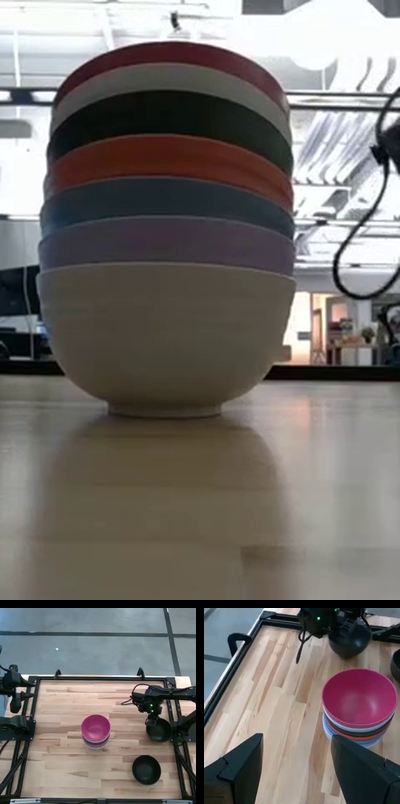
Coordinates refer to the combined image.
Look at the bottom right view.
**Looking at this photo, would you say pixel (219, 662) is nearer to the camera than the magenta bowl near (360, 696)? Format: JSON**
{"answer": false}

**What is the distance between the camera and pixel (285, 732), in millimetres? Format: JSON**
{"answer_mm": 556}

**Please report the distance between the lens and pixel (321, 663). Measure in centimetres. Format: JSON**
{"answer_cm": 73.0}

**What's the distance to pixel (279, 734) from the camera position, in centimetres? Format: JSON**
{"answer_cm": 55.1}

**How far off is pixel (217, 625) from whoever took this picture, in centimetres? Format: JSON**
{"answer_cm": 235.9}

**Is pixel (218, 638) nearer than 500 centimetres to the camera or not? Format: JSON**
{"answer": true}

